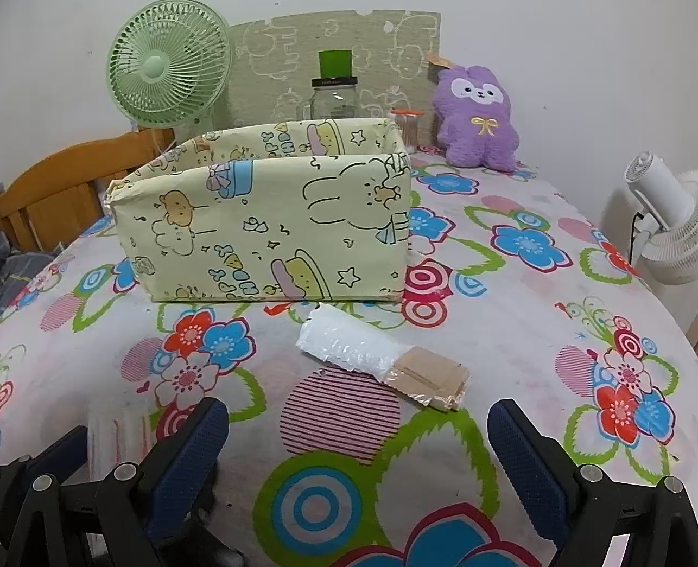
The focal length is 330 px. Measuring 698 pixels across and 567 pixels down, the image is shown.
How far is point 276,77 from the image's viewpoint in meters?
0.556

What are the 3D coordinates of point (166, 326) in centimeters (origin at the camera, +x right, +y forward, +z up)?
(-12.9, 21.0, -2.8)

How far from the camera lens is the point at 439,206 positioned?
350 mm

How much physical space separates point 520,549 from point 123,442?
19.8 cm

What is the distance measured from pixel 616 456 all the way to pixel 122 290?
0.380 metres

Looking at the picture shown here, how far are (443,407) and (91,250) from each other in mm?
431

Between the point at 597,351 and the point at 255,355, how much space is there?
215 mm

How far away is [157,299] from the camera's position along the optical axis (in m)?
0.229

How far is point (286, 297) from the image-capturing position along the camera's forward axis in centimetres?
21.7

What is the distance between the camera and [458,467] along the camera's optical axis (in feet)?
0.407

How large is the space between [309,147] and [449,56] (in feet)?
1.411

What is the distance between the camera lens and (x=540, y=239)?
28.8cm

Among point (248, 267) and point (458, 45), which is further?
point (458, 45)

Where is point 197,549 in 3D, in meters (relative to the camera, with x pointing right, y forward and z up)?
(-0.043, 0.063, -0.072)

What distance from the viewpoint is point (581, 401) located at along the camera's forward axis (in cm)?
14.2

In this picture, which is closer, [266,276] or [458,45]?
[266,276]

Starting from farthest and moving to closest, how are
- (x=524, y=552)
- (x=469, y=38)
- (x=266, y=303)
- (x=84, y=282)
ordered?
1. (x=469, y=38)
2. (x=84, y=282)
3. (x=266, y=303)
4. (x=524, y=552)

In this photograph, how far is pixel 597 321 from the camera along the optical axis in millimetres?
191

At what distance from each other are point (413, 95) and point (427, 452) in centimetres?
61.6

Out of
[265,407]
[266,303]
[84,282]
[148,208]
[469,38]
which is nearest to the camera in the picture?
[265,407]

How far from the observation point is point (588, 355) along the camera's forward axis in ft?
0.549

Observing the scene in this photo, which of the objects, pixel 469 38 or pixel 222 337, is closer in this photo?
pixel 222 337

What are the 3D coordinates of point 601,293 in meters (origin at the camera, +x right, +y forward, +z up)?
(0.206, 0.217, -0.004)
